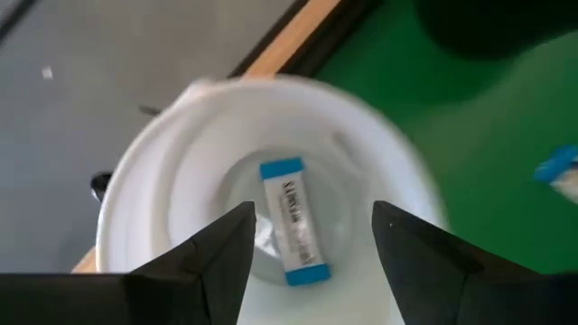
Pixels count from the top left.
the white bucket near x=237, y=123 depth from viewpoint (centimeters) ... 16.9
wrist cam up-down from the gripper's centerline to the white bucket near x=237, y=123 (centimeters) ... 2.0 up
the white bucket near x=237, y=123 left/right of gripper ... left
